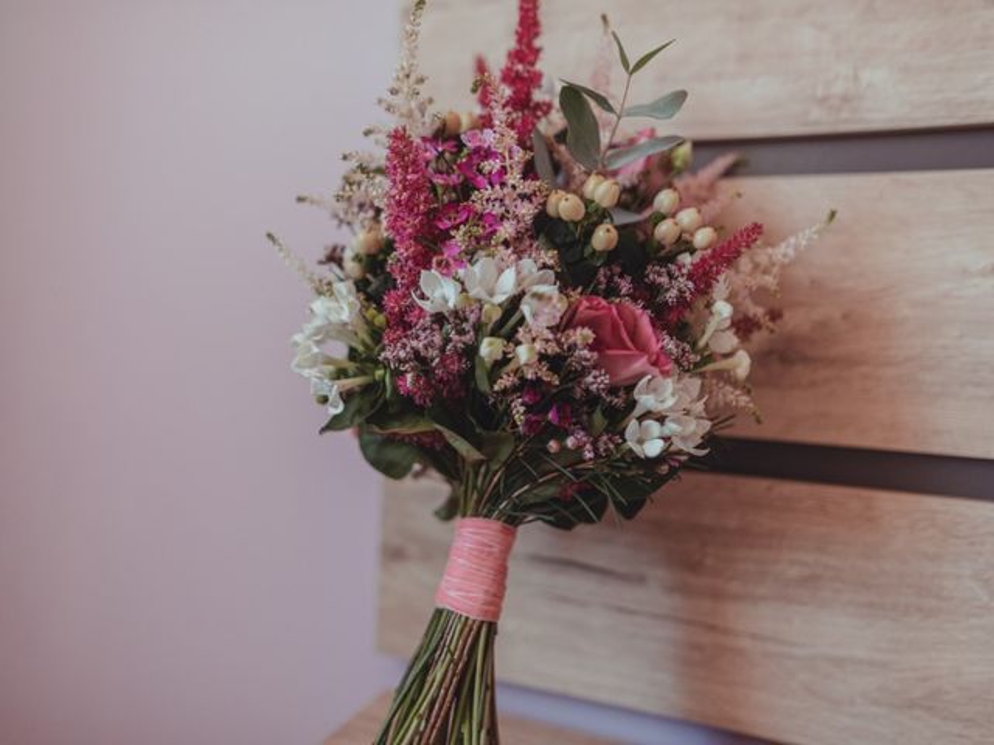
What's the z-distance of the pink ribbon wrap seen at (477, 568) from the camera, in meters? 0.687 m.
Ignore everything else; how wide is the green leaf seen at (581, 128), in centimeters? 1.8 cm.
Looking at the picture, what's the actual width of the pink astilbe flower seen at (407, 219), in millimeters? 26 mm.
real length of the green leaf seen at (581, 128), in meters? 0.052 m.
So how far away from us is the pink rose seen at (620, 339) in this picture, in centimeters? 61.0 cm.
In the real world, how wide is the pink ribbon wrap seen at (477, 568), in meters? 0.038 m.
